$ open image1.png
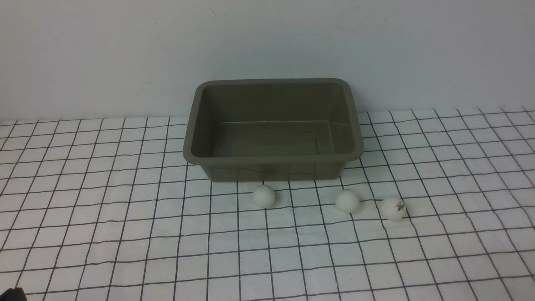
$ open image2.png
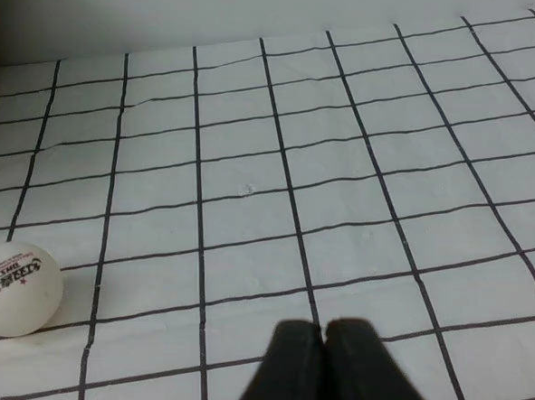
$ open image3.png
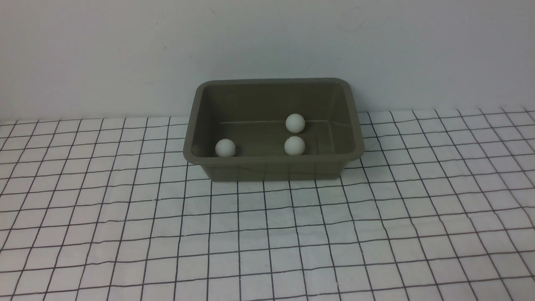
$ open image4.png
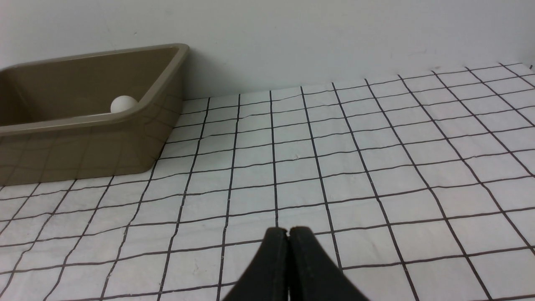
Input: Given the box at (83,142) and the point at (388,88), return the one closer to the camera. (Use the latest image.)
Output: For the box at (83,142) versus the point at (388,88), closer to the camera is the box at (83,142).
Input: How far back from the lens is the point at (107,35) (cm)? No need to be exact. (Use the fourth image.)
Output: The photo places the point at (107,35) at a depth of 56 cm.
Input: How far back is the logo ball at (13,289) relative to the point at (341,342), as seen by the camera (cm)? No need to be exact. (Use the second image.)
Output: The logo ball at (13,289) is more remote from the camera than the point at (341,342) by 25 cm.
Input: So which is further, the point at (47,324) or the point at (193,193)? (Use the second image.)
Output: When the point at (47,324) and the point at (193,193) are compared by camera distance, the farther is the point at (193,193).
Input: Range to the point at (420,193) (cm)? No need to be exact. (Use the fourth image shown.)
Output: The camera is separated from the point at (420,193) by 36 cm.
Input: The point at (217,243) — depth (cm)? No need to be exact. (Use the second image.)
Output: The camera depth at the point at (217,243) is 41 cm.
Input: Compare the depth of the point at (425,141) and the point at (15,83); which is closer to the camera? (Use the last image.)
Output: Of the two, the point at (425,141) and the point at (15,83), the one nearest the camera is the point at (425,141).
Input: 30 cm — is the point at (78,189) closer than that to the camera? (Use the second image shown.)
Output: no
